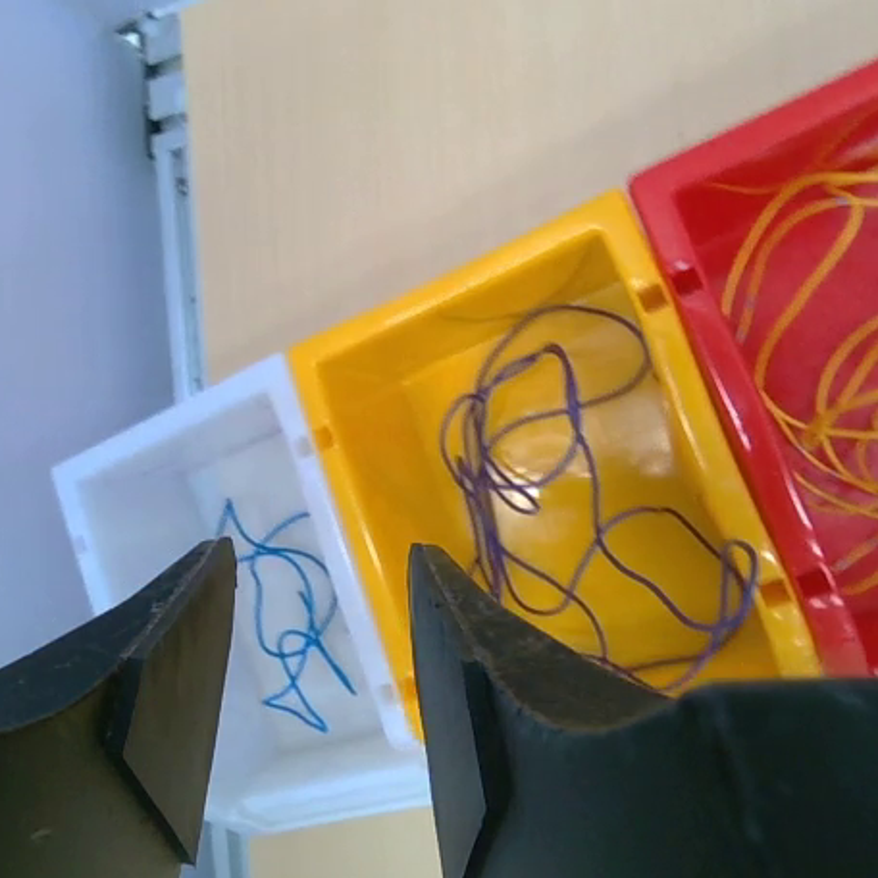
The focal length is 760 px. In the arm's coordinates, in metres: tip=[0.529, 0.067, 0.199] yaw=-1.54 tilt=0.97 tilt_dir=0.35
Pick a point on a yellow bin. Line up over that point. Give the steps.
Yellow bin: at (353, 447)
Where the gripper would land: (509, 515)
Error right in the image: about -0.040 m
Error up in the image: about 0.025 m
Image right, in the arm's axes = (cos(yaw), sin(yaw)) = (cos(-1.54), sin(-1.54)) = (0.031, -1.000)
Image up, in the arm's axes = (-sin(yaw), cos(yaw)) = (1.000, 0.031)
Move = error right * image right + error up * image up = -0.040 * (0.031, -1.000) + 0.025 * (1.000, 0.031) = (0.024, 0.041) m
New position = tip + move = (0.529, 0.067) + (0.024, 0.041) = (0.553, 0.108) m
Distance to move = sqrt(0.024^2 + 0.041^2) = 0.048 m
Lined up before the move (within 0.02 m)? 0.048 >= 0.02, so no
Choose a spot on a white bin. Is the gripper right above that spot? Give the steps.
White bin: at (166, 439)
Where the gripper would land: (509, 515)
Error right in the image: about -0.118 m
Error up in the image: about 0.031 m
Image right, in the arm's axes = (cos(yaw), sin(yaw)) = (cos(-1.54), sin(-1.54)) = (0.031, -1.000)
Image up, in the arm's axes = (-sin(yaw), cos(yaw)) = (1.000, 0.031)
Move = error right * image right + error up * image up = -0.118 * (0.031, -1.000) + 0.031 * (1.000, 0.031) = (0.027, 0.119) m
New position = tip + move = (0.529, 0.067) + (0.027, 0.119) = (0.556, 0.186) m
Distance to move = sqrt(0.027^2 + 0.119^2) = 0.122 m
Lined up (within 0.02 m)? 0.122 >= 0.02, so no
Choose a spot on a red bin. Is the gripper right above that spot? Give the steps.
Red bin: at (674, 214)
Where the gripper would land: (509, 515)
Error right in the image: about 0.065 m
Error up in the image: about 0.088 m
Image right, in the arm's axes = (cos(yaw), sin(yaw)) = (cos(-1.54), sin(-1.54)) = (0.031, -1.000)
Image up, in the arm's axes = (-sin(yaw), cos(yaw)) = (1.000, 0.031)
Move = error right * image right + error up * image up = 0.065 * (0.031, -1.000) + 0.088 * (1.000, 0.031) = (0.090, -0.062) m
New position = tip + move = (0.529, 0.067) + (0.090, -0.062) = (0.619, 0.005) m
Distance to move = sqrt(0.090^2 + (-0.062)^2) = 0.109 m
Lined up (within 0.02 m)? 0.109 >= 0.02, so no
